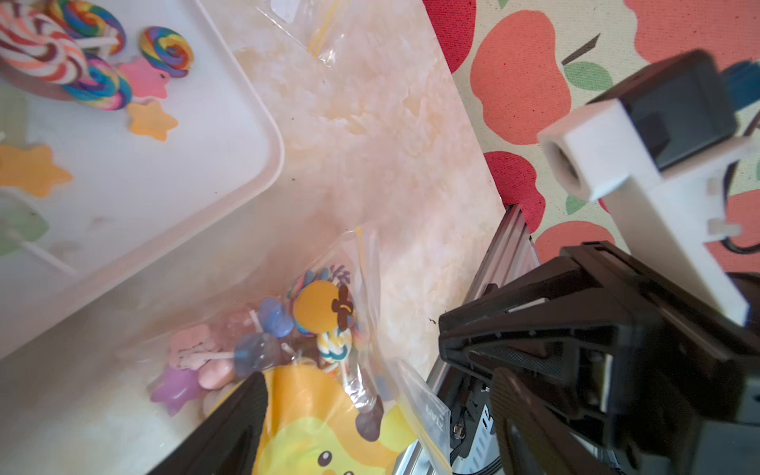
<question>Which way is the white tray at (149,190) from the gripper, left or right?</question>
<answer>Left.</answer>
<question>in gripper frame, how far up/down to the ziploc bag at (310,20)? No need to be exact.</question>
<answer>Up by 0.14 metres.</answer>
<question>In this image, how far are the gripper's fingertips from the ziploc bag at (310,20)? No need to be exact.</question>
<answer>About 0.28 metres.</answer>
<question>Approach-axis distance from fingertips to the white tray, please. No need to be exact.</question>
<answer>About 0.08 metres.</answer>
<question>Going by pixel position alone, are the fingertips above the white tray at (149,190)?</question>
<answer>No.</answer>
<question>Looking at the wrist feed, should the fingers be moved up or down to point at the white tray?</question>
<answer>Up.</answer>
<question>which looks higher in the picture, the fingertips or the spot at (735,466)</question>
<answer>The fingertips.</answer>
